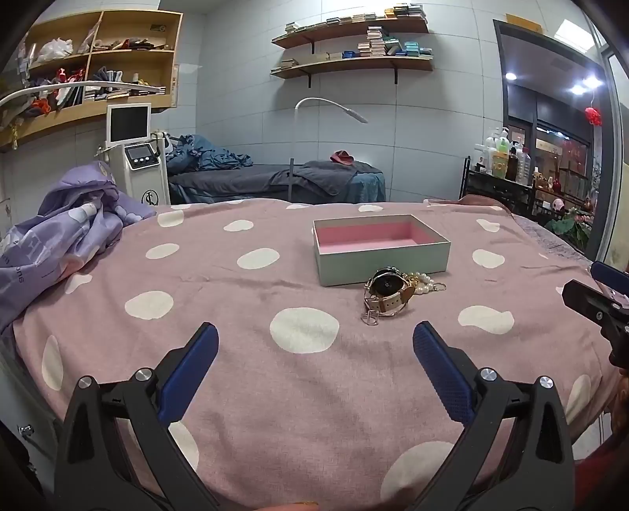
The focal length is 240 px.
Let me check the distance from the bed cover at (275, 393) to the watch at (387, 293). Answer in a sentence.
My estimate is 0.174 metres.
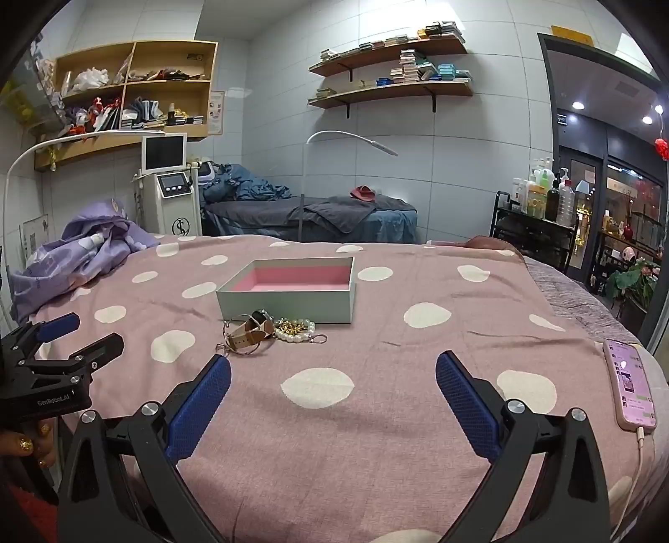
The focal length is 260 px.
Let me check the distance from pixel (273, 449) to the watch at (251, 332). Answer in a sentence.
My estimate is 0.144 metres.
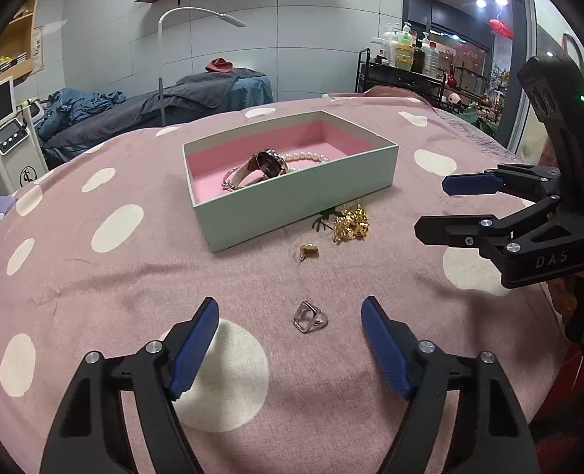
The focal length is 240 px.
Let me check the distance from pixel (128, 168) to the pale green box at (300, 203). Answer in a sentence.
My estimate is 0.305 metres.
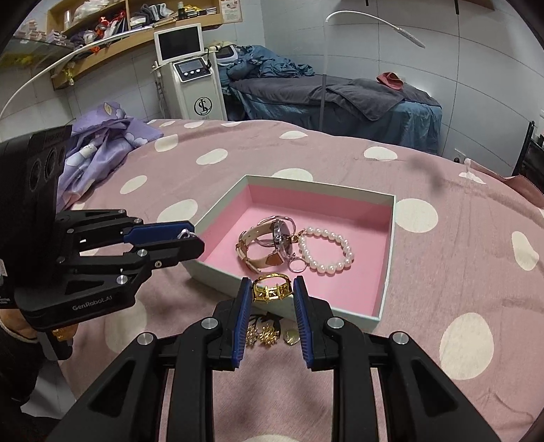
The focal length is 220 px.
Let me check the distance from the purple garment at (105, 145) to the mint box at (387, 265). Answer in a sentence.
My estimate is 0.682 metres.
